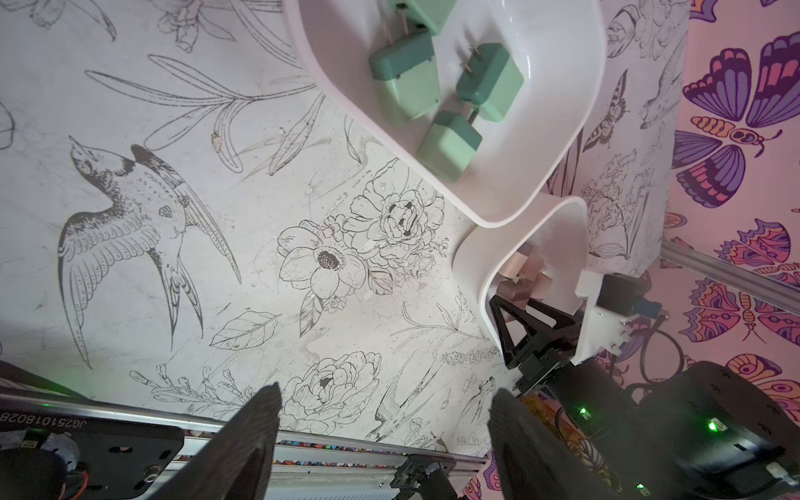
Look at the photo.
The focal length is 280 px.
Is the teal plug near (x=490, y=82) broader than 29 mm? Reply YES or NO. YES
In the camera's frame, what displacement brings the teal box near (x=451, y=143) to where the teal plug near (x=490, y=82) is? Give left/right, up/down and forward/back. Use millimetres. Right by 30 mm, up by 44 mm, back by 6 mm
